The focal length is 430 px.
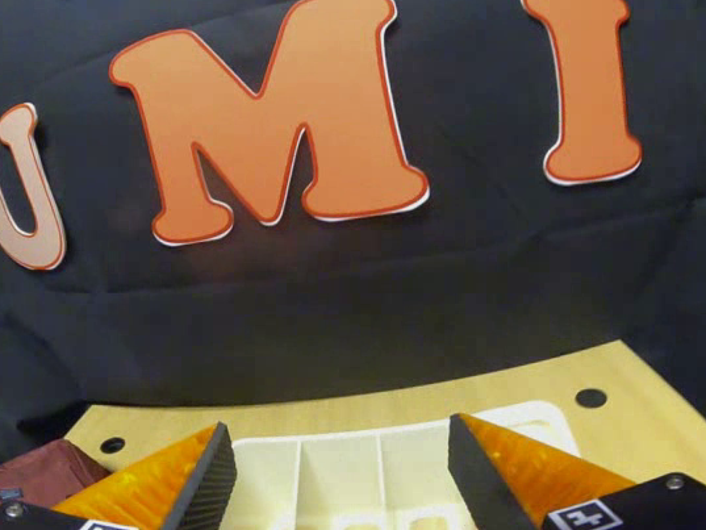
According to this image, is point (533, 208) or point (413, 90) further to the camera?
point (533, 208)

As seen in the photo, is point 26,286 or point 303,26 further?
point 26,286

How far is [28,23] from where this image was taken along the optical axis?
38.9cm

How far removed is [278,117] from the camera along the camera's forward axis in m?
0.454

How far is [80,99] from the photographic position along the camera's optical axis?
446mm

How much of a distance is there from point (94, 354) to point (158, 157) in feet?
1.570

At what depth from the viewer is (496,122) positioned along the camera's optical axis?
1.498ft

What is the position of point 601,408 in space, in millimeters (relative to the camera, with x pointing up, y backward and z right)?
(-258, -557, 398)

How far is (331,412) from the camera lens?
708 mm

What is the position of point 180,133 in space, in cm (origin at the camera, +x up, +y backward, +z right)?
(18.2, -46.5, -20.8)

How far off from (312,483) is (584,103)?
607 mm

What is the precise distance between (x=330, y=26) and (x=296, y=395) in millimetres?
655

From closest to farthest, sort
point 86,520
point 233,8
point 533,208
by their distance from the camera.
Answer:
point 86,520
point 233,8
point 533,208

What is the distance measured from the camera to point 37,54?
41.3 centimetres

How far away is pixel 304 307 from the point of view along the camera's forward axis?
1.989 ft

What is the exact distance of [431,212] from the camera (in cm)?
51.7

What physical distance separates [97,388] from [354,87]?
815 millimetres
